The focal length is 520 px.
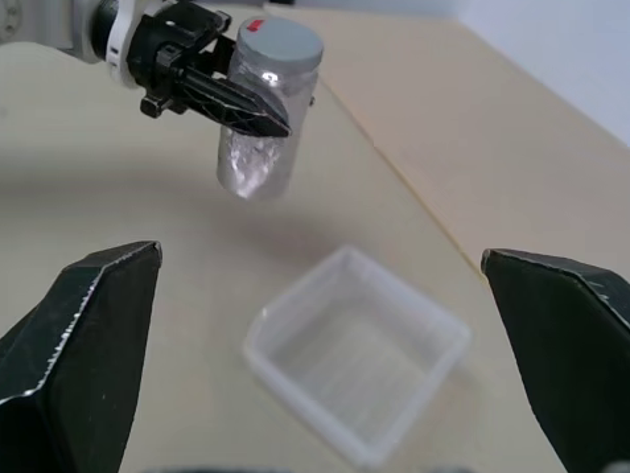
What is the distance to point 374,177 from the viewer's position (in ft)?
1.676

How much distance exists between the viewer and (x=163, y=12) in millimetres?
304

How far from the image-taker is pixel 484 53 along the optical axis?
0.876m

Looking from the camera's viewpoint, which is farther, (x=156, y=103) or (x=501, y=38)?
(x=501, y=38)

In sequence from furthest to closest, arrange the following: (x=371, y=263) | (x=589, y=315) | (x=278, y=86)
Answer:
(x=371, y=263) → (x=278, y=86) → (x=589, y=315)

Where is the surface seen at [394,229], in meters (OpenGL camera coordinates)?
(0.068, 0.007, -0.455)

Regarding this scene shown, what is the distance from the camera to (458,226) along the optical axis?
0.482 m

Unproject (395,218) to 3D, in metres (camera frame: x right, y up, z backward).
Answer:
(0.070, 0.016, -0.467)

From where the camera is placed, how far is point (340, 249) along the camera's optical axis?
0.414 m

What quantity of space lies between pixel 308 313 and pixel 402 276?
0.091 metres

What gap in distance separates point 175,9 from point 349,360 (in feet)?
0.806

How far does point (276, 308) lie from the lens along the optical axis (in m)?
0.349

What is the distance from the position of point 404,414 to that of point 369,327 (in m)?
0.068

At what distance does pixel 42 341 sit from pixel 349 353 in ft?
0.979

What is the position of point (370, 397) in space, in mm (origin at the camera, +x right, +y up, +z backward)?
(33, -98, -326)

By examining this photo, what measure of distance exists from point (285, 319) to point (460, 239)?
195 mm

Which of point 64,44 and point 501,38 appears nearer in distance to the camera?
point 64,44

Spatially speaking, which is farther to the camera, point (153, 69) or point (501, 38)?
point (501, 38)

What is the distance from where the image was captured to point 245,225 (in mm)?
407

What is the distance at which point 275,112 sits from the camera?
1.005 ft

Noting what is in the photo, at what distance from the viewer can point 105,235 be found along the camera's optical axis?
363mm

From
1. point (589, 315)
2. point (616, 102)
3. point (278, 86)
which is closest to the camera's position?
point (589, 315)

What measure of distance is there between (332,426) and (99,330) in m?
0.252
